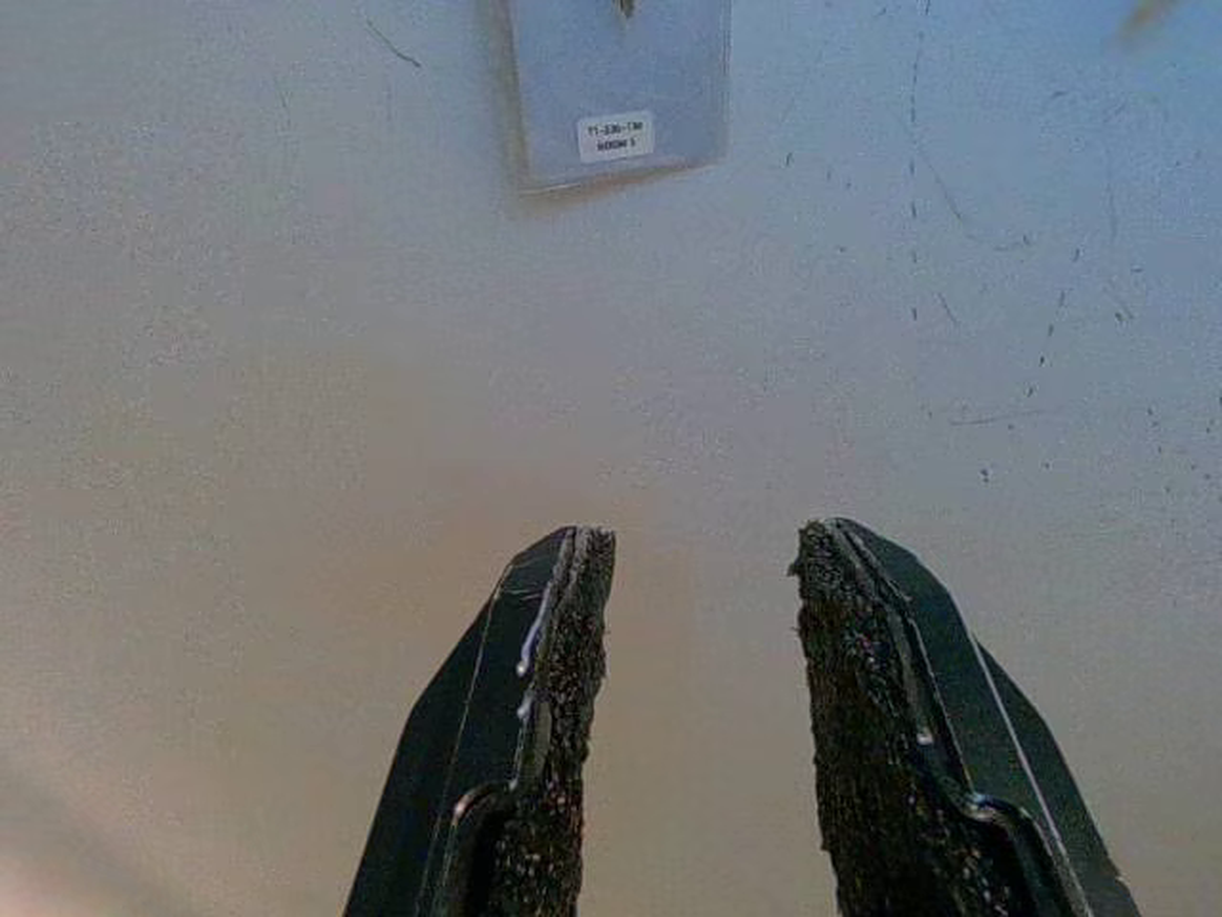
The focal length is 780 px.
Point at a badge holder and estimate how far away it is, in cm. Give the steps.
Position in the image: (615, 86)
Endpoints: (503, 100), (728, 100)
Apparent span = 728 - 503 = 225 px
Real span ~ 5.6 cm
Depth = focal length * real span / apparent span = 780 * 5.6 / 225 = 19.4 cm
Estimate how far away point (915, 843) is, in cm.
7.1
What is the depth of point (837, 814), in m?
0.095
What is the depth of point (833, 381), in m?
0.241
